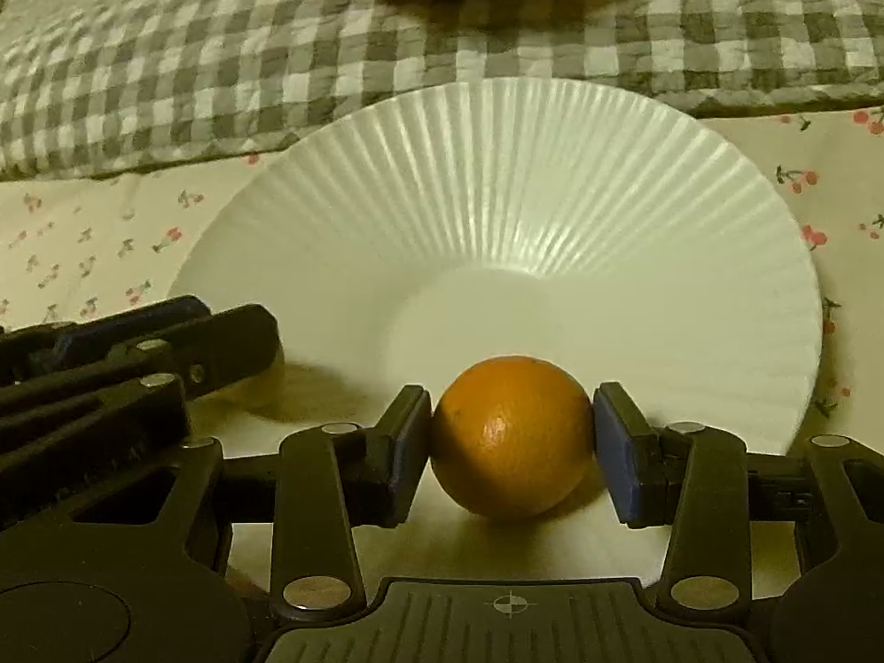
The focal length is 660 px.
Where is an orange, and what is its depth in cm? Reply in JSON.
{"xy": [512, 448], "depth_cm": 12.6}
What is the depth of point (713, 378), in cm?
18.1
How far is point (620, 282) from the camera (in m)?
0.23
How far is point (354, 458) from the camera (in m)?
0.10
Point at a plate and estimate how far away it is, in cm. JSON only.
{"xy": [512, 178], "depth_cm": 25.7}
